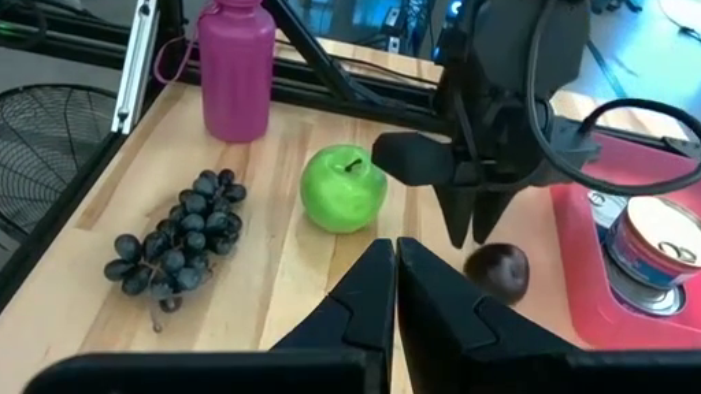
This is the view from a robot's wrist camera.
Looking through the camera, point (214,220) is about 37.3 cm away.
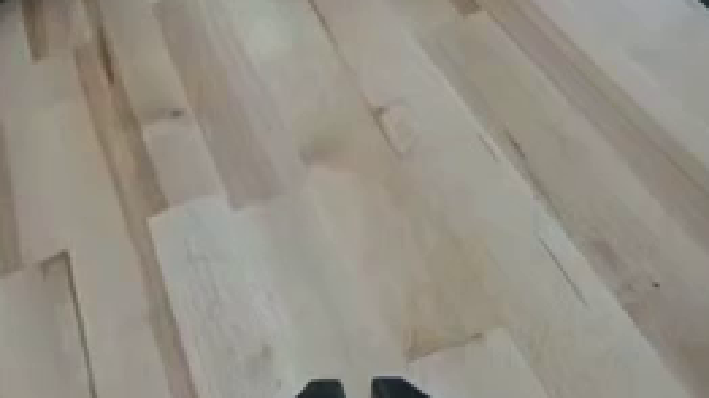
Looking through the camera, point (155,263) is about 42.8 cm away.
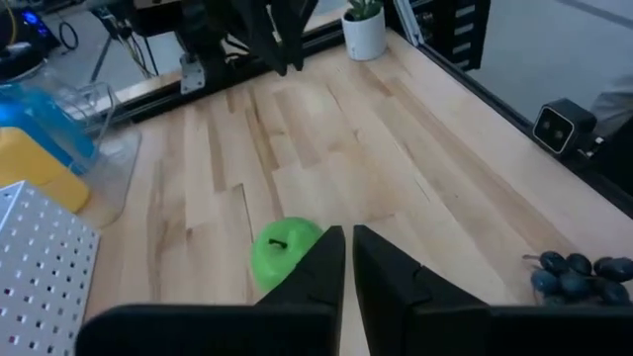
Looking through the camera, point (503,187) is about 35.6 cm away.
